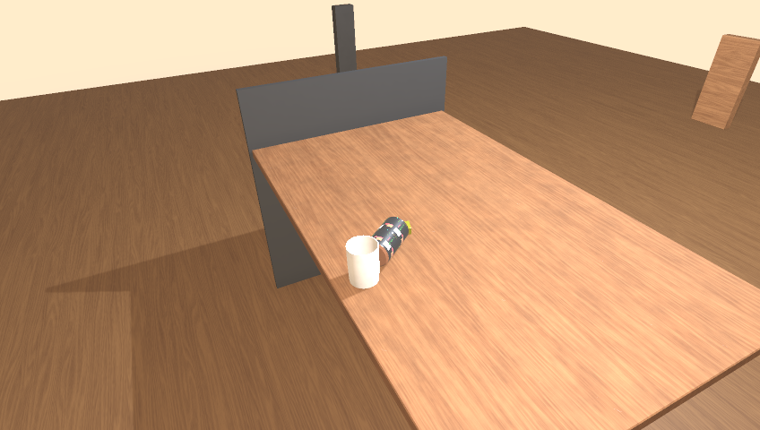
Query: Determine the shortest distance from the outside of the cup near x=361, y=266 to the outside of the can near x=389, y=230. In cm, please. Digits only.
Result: 1.1
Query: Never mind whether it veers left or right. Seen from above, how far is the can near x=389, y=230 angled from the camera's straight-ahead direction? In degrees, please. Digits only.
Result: 27
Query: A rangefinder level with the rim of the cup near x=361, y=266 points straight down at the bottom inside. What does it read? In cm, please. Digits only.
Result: 8.6
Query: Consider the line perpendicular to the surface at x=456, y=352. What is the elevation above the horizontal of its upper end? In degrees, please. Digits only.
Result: 90
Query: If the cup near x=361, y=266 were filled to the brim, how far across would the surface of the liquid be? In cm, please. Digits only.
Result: 6.6
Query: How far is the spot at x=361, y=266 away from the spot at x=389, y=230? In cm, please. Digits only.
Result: 13.8
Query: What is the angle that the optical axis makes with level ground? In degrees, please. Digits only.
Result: 33
